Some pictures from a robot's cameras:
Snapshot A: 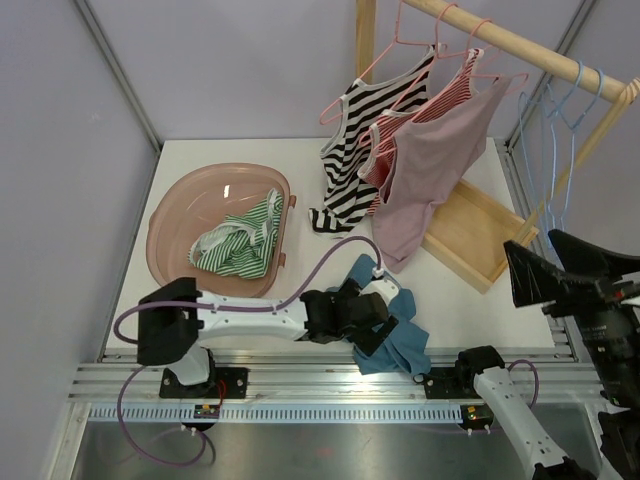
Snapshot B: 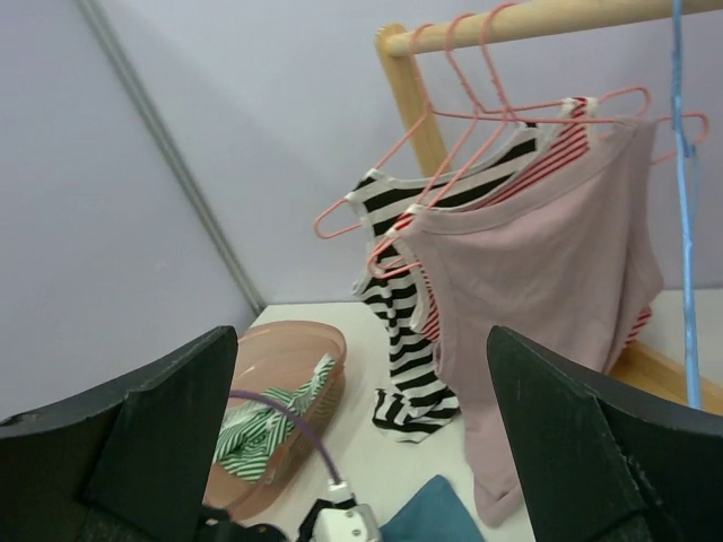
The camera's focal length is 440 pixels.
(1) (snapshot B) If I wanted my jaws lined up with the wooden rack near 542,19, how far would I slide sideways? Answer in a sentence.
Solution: The left/right gap between the gripper fingers and the wooden rack near 542,19 measures 0.149m to the right.
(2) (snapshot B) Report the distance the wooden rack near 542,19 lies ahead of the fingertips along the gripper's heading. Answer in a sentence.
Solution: Counting only the direction the gripper points, the wooden rack near 542,19 is ahead of the jaw tips by 0.312m.
